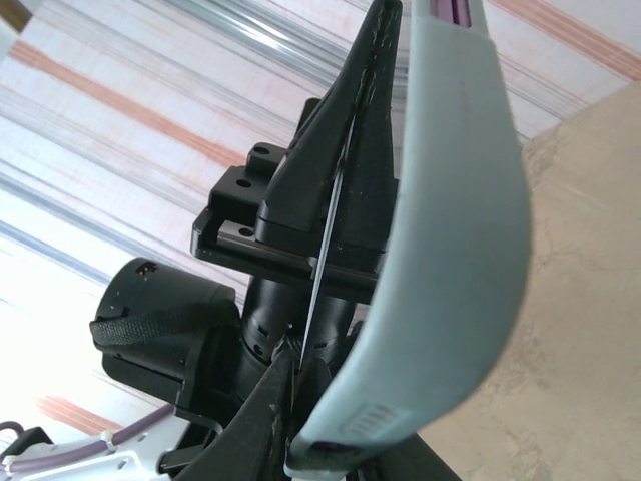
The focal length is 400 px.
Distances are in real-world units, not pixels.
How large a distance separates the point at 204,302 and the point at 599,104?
2.016 feet

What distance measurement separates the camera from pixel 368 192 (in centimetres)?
13.4

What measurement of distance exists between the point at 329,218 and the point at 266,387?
7.3cm

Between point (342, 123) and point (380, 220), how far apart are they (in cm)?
3.6

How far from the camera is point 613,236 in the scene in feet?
1.339

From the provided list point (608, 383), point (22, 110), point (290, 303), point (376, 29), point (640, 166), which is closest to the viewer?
point (376, 29)

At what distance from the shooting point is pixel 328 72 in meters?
0.760

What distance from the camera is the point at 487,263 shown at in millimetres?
43

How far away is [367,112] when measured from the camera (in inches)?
4.92

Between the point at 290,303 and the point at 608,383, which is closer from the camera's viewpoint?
the point at 290,303

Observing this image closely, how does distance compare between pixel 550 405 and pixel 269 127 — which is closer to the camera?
pixel 550 405

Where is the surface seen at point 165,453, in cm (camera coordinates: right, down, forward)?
(-9.2, 12.9, 23.5)

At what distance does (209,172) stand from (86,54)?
0.324 metres

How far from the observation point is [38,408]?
66.6cm

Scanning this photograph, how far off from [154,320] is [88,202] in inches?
24.07

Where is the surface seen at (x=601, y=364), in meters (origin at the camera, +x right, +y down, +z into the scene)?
(0.253, 0.112, 0.349)

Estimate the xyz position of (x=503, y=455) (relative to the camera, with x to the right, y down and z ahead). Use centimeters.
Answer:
(19.3, 22.7, 40.8)

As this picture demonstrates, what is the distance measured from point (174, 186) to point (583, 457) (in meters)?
0.688

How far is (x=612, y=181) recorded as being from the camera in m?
0.451

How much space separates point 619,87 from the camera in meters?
0.523

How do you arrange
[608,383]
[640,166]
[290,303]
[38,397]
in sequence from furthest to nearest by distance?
[38,397], [640,166], [608,383], [290,303]

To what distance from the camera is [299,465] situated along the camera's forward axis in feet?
0.231

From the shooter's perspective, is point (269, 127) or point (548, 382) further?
point (269, 127)
